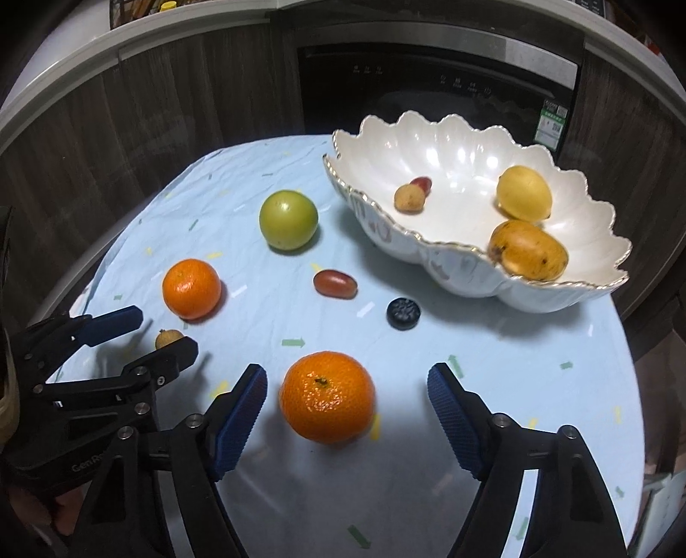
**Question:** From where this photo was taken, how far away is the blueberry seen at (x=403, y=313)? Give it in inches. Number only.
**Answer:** 6

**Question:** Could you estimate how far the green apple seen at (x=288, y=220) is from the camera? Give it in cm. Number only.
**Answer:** 19

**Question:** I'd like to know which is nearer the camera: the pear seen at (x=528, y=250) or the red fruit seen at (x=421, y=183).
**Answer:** pear

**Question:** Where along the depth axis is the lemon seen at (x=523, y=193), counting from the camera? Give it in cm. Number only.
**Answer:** 19

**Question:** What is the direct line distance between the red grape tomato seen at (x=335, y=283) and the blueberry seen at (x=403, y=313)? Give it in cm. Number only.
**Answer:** 5

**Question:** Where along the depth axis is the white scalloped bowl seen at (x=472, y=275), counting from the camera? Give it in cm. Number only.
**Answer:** 12

